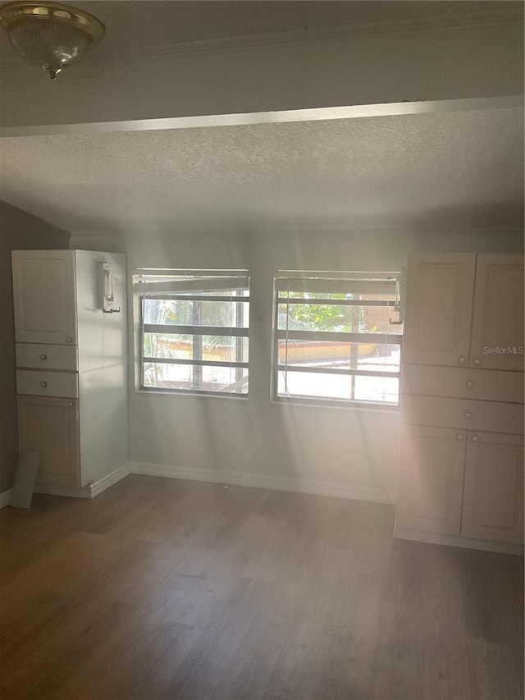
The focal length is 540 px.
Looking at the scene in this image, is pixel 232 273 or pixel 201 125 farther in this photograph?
pixel 232 273

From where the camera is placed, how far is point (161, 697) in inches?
81.0

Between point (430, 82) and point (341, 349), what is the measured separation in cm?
245

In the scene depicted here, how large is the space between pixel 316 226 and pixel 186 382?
5.27 feet

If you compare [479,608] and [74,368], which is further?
[74,368]

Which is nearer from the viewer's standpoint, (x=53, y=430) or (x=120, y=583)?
(x=120, y=583)

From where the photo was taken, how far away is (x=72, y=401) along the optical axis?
3814 millimetres

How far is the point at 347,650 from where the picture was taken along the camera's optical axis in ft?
7.69

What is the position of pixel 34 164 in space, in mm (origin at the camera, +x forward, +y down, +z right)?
(2947, -1003, -1232)

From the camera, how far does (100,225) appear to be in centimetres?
412

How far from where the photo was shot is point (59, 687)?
211 cm

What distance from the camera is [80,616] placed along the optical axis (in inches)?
101

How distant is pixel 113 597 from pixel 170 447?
5.75 feet

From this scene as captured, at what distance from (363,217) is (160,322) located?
182 centimetres

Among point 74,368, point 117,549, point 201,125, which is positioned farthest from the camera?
point 74,368

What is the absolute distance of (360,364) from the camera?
4.02 m

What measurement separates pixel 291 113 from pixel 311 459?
9.14 feet

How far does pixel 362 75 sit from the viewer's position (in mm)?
1760

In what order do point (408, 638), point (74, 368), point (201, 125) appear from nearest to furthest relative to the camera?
point (201, 125) → point (408, 638) → point (74, 368)

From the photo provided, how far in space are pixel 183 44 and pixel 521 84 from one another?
1.10 metres

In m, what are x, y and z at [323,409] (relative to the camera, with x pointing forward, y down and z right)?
(4.04, 0.44, 0.45)

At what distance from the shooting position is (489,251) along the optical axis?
3.61 metres

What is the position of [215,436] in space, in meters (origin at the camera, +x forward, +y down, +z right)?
(4.30, 0.68, -0.37)
